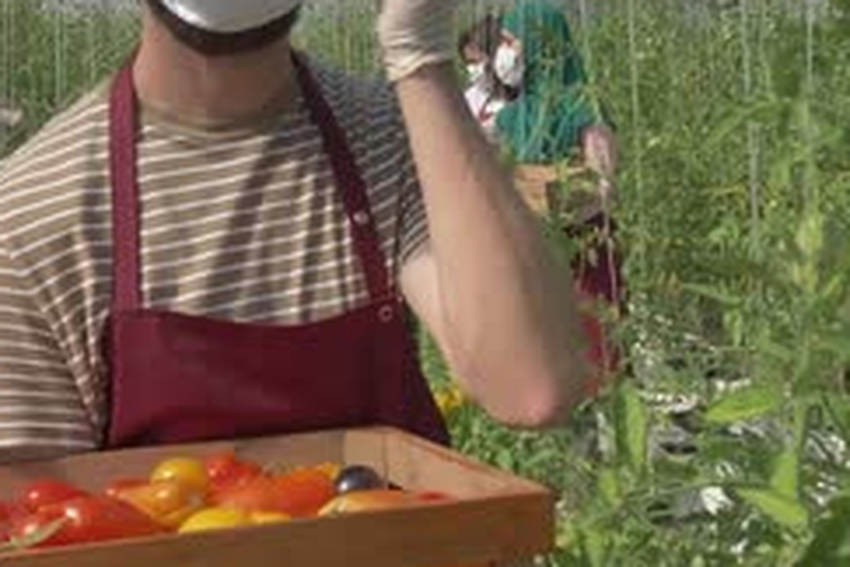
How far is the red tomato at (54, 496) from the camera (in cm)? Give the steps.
Opposite edges: (21, 497), (88, 493)
Real size ≈ 5.1 cm
Size in the image = √((88 − 21)² + (497 − 493)²) = 67 px
Focal length ≈ 1550 px
Distance = focal length × real size / size in the image = 1550 × 5.1 / 67 = 118.0 cm
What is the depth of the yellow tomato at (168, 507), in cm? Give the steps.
Opposite edges: (123, 488), (193, 513)
Real size ≈ 5.7 cm
Size in the image = √((193 − 123)² + (513 − 488)²) = 74 px
Distance = focal length × real size / size in the image = 1550 × 5.7 / 74 = 119.4 cm
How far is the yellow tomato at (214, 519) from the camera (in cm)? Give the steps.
Opposite edges: (178, 526), (251, 519)
Real size ≈ 5.3 cm
Size in the image = √((251 − 178)² + (526 − 519)²) = 73 px
Distance = focal length × real size / size in the image = 1550 × 5.3 / 73 = 112.5 cm
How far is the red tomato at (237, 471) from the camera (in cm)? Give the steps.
Opposite edges: (210, 486), (261, 465)
Real size ≈ 4.5 cm
Size in the image = √((261 − 210)² + (486 − 465)²) = 55 px
Distance = focal length × real size / size in the image = 1550 × 4.5 / 55 = 126.8 cm
